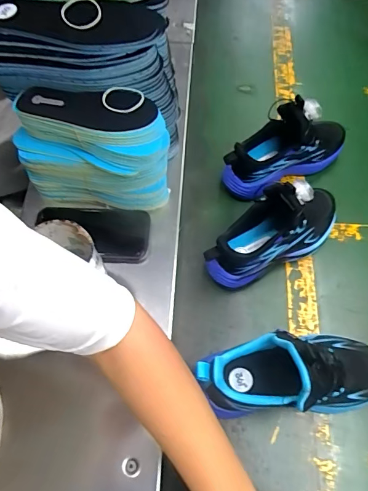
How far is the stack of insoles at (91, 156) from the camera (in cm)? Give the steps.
Edges: (13, 143), (169, 143)
Real size parallel to the image plane: about 22.0 cm
Size in the image = 169 - 13 = 156 px
Focal length: about 390 px
Depth = focal length * real size / size in the image = 390 * 22.0 / 156 = 55.0 cm
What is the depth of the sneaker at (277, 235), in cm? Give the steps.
Edges: (223, 288), (323, 189)
Real size parallel to the image plane: about 18.6 cm
Size in the image = sqrt((323 - 223)^2 + (288 - 189)^2) = 141 px
Depth = focal length * real size / size in the image = 390 * 18.6 / 141 = 51.4 cm
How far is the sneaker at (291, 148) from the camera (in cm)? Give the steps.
Edges: (304, 99), (223, 186)
Real size parallel to the image plane: about 17.6 cm
Size in the image = sqrt((304 - 223)^2 + (186 - 99)^2) = 119 px
Depth = focal length * real size / size in the image = 390 * 17.6 / 119 = 57.7 cm
